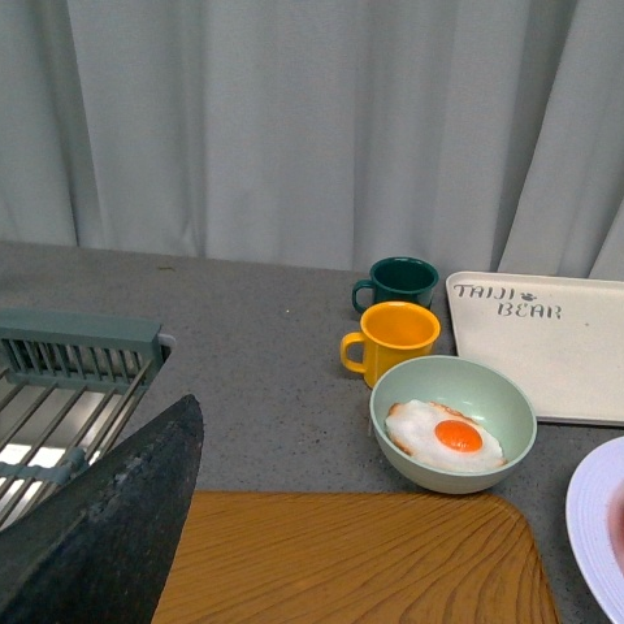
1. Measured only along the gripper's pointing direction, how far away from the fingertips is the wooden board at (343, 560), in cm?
15 cm.
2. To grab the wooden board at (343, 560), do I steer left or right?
Left.
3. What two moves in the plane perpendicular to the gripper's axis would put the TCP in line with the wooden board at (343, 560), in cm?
3 cm to the left, 26 cm down.
